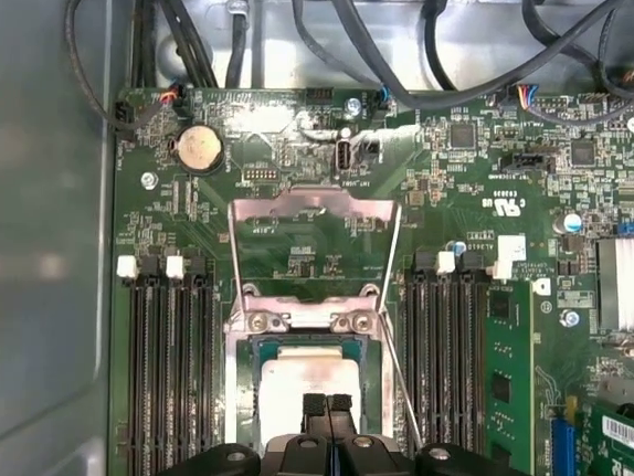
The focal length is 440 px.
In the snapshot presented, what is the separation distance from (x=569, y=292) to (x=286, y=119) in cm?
15.5

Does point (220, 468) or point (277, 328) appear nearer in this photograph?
point (220, 468)

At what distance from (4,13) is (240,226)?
112mm

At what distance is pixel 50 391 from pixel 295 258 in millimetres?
108

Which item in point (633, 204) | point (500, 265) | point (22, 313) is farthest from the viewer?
point (633, 204)

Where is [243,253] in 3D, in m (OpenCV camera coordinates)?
(-0.034, 0.007, 0.200)

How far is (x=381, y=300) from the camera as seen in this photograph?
20.0 centimetres

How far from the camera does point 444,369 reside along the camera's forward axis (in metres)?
0.198

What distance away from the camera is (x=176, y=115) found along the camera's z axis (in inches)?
7.99

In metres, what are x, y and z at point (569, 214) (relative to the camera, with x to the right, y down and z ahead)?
(0.114, -0.010, 0.200)

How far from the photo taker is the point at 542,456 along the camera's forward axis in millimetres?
201

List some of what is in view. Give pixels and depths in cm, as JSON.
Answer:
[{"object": "cpu", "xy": [310, 376], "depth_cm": 18.8}]

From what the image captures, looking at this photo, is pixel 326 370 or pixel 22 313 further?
pixel 326 370

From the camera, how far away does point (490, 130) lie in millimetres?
211

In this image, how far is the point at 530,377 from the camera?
0.169 m

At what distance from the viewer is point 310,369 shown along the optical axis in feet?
0.622

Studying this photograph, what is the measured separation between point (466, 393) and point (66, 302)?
17.3cm

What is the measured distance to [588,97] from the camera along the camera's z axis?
0.701ft
